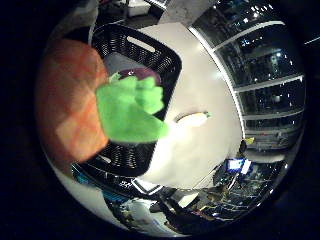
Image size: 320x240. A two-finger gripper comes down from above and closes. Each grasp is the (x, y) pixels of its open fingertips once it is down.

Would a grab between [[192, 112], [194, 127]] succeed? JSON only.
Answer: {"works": true}

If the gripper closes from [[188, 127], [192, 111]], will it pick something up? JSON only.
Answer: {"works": true}

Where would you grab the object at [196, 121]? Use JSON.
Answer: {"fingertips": [[191, 112], [192, 127]]}

